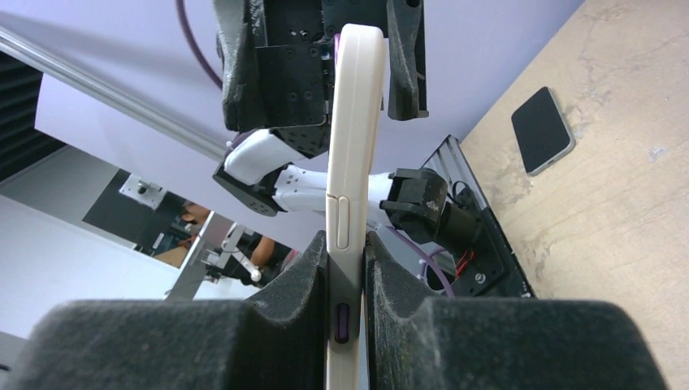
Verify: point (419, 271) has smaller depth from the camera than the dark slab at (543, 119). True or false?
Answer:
false
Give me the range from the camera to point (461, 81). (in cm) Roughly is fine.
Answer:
68 cm
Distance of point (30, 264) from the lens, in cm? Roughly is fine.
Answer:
286 cm
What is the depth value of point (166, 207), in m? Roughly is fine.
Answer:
1.14 m
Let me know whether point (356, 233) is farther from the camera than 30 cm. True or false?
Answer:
false
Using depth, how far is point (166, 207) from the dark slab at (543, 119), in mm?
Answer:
1094 mm
